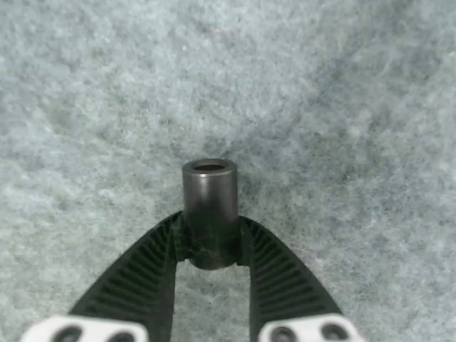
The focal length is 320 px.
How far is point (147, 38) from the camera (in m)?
0.114
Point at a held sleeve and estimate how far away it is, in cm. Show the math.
Location: (209, 196)
Edge pixels: (208, 158), (213, 269)
Apparent size = sqrt((213 - 208)^2 + (269 - 158)^2) = 111 px
Real size ≈ 3.8 cm
Distance from the camera = focal length * real size / apparent size = 320 * 3.8 / 111 = 11.0 cm
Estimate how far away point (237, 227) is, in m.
0.114
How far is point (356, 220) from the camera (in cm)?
13.2
